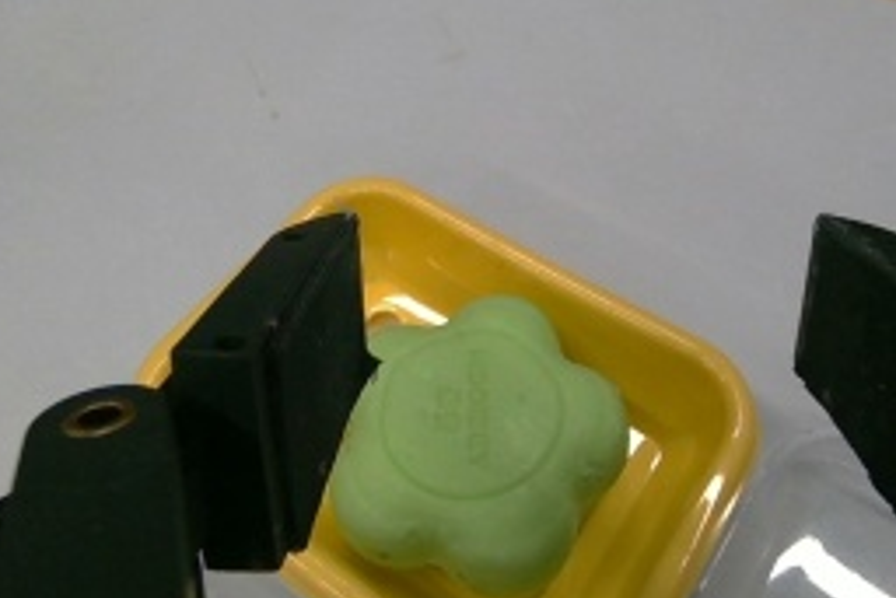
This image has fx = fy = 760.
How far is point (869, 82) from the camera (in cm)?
27.5
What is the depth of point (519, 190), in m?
0.250
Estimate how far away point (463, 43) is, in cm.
29.3
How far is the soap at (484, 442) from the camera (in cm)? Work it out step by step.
Physical span ≈ 6.0 cm
Endpoints: (448, 574), (524, 301)
Span in the image = √((524 - 448)² + (574 - 301)²) = 283 px
Depth = focal length × physical span / span in the image = 760 × 6.0 / 283 = 16.1 cm
